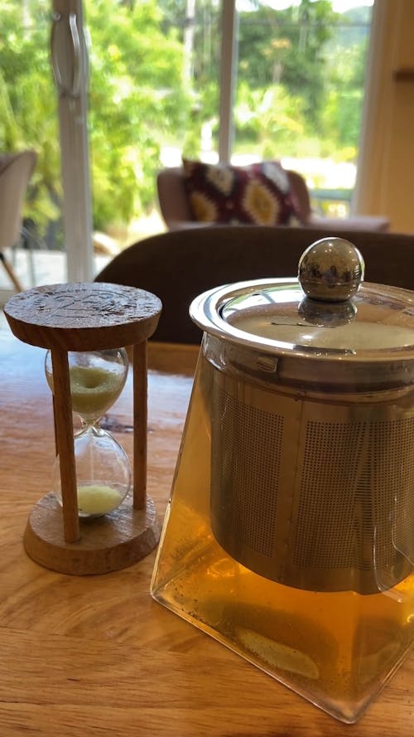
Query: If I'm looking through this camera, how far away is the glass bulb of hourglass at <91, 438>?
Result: 39.8 cm
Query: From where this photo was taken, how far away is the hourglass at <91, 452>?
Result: 39.8 cm
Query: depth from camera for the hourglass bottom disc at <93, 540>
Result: 37.8 cm
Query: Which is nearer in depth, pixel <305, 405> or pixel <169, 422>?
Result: pixel <305, 405>
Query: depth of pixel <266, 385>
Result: 31.8 cm
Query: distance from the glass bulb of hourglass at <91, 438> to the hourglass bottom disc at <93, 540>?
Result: 4.2 cm
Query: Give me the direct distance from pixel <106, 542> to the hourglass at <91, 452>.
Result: 4.0 cm
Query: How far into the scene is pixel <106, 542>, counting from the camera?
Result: 37.6 cm
